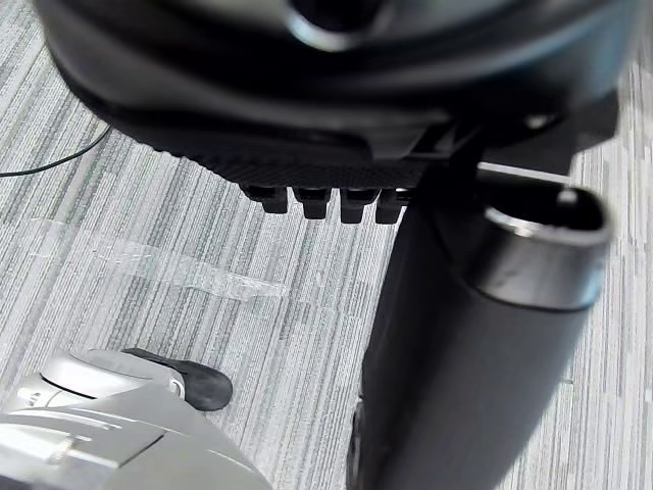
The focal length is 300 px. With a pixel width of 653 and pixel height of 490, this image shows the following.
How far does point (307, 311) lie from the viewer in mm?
605

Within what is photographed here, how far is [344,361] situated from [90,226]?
52.7cm

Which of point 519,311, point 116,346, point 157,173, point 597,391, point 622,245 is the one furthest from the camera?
point 622,245

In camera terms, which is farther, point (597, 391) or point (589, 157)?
point (589, 157)

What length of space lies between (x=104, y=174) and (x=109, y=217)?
0.084 meters

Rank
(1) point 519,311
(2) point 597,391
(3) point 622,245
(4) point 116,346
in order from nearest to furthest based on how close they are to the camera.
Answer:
(1) point 519,311
(4) point 116,346
(2) point 597,391
(3) point 622,245

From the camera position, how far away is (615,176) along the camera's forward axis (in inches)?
41.59

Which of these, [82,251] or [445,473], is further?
[82,251]

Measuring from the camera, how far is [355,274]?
0.653m

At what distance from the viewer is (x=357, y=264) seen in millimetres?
659

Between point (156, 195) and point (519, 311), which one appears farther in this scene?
point (156, 195)

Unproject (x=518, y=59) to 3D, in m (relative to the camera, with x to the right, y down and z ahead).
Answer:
(0.022, -0.025, 0.037)

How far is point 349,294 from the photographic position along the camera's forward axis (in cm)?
64.1

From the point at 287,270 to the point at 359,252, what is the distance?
0.539ft

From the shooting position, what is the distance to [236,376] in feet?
1.802

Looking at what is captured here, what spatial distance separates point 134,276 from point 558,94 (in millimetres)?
630

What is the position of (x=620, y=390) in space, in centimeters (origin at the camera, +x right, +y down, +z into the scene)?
(82.5, 37.8, 87.3)

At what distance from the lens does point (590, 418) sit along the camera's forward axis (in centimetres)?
80.7

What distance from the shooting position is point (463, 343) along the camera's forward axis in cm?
4.1

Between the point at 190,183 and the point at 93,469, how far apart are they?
1.720ft

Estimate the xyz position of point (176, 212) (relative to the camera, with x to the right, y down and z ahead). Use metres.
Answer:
(-0.307, -0.091, 0.567)

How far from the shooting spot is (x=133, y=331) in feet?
1.699

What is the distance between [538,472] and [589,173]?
3.015 ft
